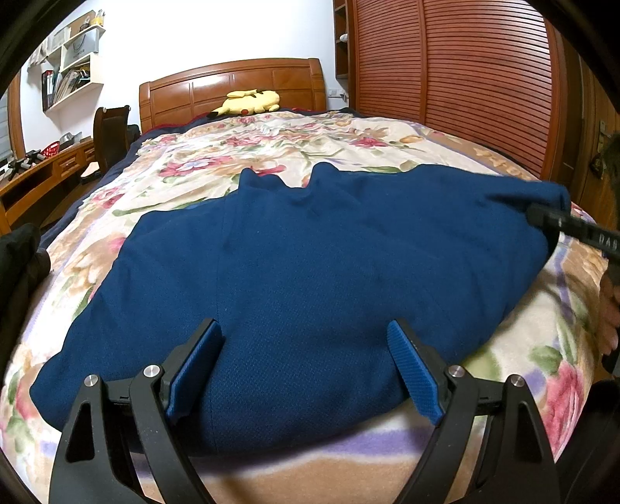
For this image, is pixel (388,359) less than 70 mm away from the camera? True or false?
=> False.
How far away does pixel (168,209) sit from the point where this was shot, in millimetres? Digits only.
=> 319
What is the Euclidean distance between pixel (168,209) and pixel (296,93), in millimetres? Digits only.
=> 1544
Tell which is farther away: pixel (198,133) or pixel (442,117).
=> pixel (198,133)
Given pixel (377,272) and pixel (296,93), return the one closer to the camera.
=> pixel (377,272)
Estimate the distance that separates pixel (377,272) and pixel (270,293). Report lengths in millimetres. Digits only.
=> 64
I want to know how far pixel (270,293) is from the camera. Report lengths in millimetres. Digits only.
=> 129
